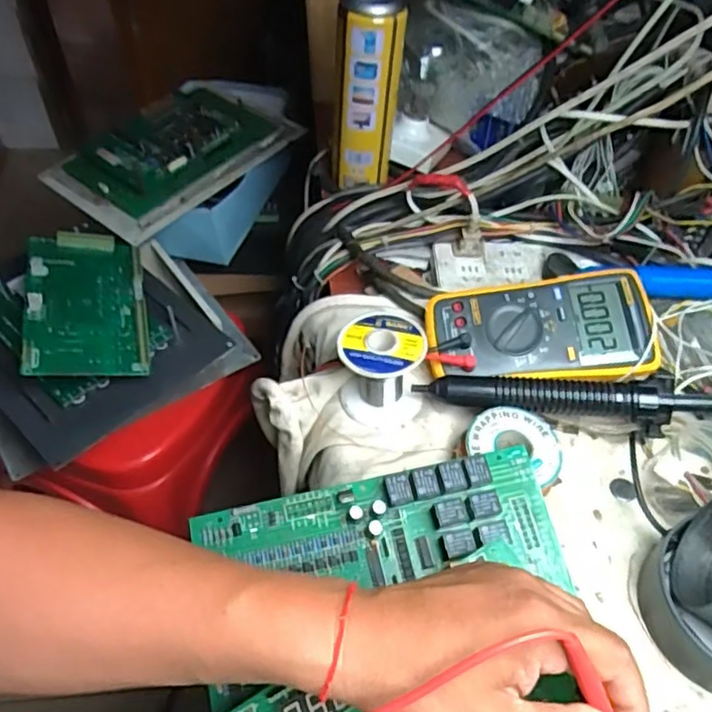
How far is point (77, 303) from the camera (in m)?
0.68
